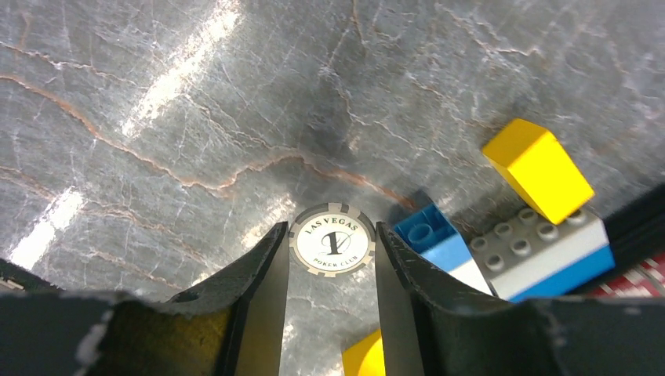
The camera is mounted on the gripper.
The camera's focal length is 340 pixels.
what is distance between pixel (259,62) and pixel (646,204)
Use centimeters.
24.0

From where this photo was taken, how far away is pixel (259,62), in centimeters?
14.6

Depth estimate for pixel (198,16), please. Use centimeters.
13.6

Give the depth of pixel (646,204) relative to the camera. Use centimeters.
20.6

